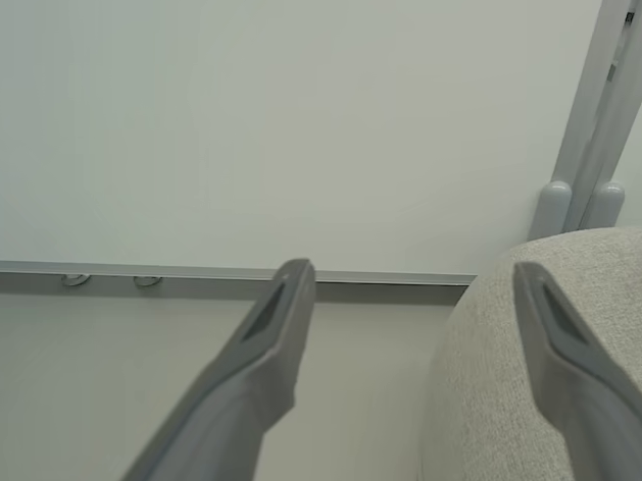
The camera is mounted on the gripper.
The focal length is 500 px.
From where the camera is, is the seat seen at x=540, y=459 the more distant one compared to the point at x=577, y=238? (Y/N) N
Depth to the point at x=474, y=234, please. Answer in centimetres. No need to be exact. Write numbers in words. Sixty-four centimetres
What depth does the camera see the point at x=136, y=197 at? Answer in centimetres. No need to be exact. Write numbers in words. Sixty-five centimetres
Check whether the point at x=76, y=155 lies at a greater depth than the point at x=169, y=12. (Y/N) Y
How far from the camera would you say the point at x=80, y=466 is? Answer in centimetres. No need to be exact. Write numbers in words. Fifty-seven centimetres
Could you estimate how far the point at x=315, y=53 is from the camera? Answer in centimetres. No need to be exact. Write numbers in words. Fifty-two centimetres
